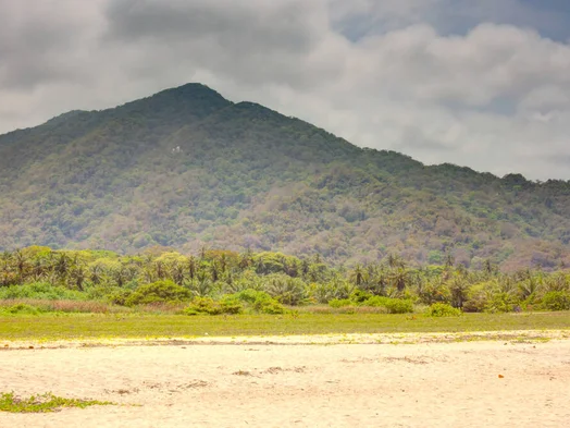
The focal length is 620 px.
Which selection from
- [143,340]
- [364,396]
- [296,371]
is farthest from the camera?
[143,340]

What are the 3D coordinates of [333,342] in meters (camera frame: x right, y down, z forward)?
(2.88, 7.64, 36.99)

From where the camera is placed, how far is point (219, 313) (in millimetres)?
72900

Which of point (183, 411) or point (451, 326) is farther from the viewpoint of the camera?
point (451, 326)

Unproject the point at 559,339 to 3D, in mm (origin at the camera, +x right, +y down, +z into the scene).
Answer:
(17482, 7969, 39562)

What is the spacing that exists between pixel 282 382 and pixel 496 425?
8.56 metres

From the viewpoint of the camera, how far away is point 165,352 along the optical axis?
30238 millimetres

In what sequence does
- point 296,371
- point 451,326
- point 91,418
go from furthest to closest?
point 451,326 > point 296,371 > point 91,418

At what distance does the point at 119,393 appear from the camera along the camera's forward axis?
21003 millimetres

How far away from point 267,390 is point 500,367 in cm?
1143

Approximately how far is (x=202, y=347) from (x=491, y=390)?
15.6 meters

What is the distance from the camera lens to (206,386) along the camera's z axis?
22.8 meters

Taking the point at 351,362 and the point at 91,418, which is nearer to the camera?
the point at 91,418

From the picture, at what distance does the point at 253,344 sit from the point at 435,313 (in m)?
42.8

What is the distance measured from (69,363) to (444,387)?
15.0m

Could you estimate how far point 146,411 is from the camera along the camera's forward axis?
18873 mm

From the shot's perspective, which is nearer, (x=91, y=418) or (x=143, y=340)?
(x=91, y=418)

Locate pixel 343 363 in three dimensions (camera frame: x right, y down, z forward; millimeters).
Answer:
(2593, 6644, 27724)

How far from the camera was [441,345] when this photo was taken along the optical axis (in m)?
35.5

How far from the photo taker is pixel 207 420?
17913 millimetres

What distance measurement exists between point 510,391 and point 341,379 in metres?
6.25

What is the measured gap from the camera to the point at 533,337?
41534mm

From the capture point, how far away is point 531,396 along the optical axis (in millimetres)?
21625
